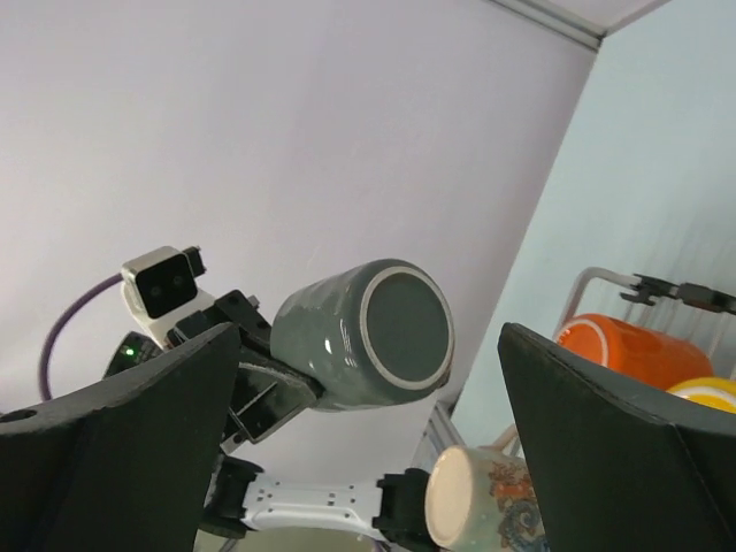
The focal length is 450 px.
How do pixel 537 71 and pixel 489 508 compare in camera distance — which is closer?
pixel 489 508

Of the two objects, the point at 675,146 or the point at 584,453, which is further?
the point at 675,146

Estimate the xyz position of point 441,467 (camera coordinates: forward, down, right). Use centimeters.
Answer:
(37.5, 15.8, 5.7)

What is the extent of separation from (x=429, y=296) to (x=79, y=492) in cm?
21.2

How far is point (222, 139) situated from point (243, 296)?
1.666 ft

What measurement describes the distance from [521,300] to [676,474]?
26.60 inches

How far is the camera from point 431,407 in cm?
89.6

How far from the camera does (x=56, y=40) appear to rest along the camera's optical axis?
0.701 m

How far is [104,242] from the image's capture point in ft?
2.513

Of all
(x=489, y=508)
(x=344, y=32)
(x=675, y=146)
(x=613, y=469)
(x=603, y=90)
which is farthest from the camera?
(x=344, y=32)

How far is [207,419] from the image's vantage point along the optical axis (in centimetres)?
11.8

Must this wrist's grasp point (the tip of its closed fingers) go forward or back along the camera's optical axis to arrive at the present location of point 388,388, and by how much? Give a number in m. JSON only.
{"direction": "forward", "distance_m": 0.086}

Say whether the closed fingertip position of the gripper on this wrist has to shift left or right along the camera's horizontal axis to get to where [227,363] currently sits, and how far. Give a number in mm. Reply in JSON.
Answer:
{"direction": "left", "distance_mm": 42}

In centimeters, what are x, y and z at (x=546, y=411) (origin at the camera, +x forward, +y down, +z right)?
(10.9, 3.2, 4.2)

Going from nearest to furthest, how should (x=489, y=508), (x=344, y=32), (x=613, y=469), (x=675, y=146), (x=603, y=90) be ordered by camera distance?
(x=613, y=469), (x=489, y=508), (x=675, y=146), (x=603, y=90), (x=344, y=32)

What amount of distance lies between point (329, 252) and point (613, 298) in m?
0.470

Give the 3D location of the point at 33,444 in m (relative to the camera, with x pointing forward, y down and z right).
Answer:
(0.059, 0.022, -0.045)

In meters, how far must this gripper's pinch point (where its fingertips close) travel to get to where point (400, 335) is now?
0.100

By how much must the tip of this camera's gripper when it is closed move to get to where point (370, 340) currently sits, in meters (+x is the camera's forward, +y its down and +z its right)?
(0.086, 0.016, 0.000)

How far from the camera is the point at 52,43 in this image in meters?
0.701

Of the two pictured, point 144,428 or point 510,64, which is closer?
point 144,428

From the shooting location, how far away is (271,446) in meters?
0.875

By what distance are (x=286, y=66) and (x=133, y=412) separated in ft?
2.532

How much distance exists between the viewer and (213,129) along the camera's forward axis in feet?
2.467

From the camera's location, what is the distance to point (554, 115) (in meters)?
0.808

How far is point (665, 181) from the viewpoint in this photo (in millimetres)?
489

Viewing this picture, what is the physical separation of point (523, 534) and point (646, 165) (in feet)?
1.433
